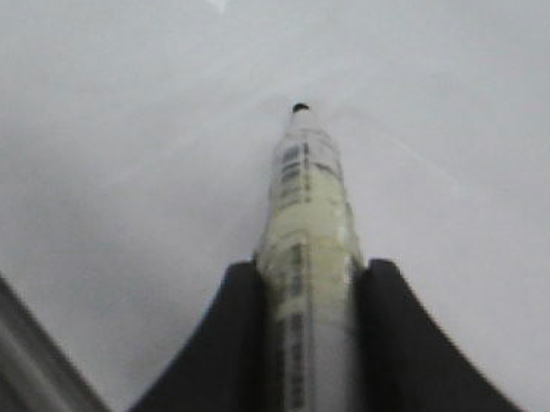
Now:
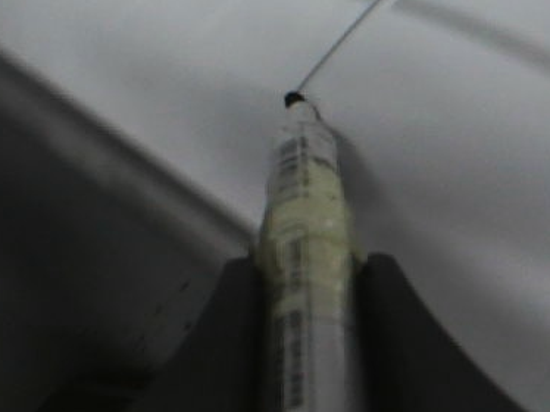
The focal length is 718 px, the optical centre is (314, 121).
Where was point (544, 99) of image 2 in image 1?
hidden
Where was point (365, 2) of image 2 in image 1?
hidden
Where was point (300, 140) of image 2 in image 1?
moved
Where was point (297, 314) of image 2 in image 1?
moved
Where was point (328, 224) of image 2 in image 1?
moved
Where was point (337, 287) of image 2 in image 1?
moved
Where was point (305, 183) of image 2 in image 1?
moved
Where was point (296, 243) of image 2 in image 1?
moved
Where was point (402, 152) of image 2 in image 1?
hidden
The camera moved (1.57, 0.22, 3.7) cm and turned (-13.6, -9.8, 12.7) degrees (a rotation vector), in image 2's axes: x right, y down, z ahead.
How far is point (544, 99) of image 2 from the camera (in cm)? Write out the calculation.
Same point in image 1: hidden, so can't triangulate
Estimated depth ≈ 15.4 cm
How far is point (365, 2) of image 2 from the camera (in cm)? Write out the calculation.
Same point in image 1: hidden, so can't triangulate
Estimated depth ≈ 16.6 cm
